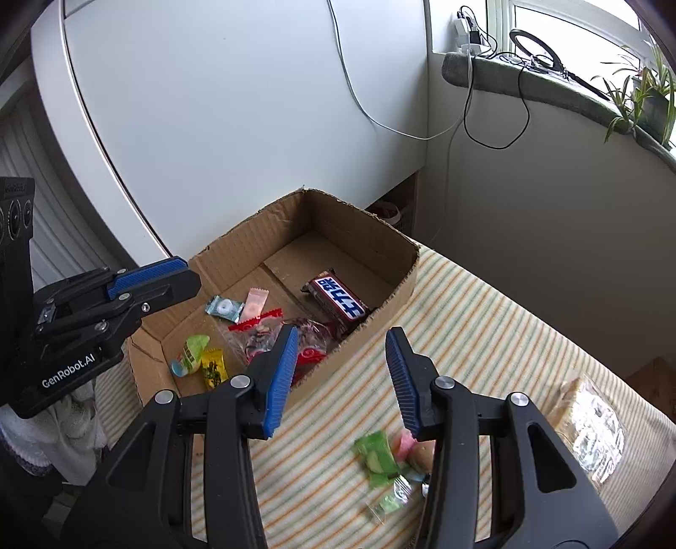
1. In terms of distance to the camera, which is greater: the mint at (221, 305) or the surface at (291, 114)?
the surface at (291, 114)
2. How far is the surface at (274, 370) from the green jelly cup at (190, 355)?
6.8 in
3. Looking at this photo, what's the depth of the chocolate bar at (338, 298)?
9.0 in
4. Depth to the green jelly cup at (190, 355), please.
8.0 in
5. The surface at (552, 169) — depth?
14.6 in
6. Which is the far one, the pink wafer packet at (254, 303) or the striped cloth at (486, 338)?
the pink wafer packet
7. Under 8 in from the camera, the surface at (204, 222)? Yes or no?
no
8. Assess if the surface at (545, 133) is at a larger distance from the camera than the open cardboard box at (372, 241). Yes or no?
yes
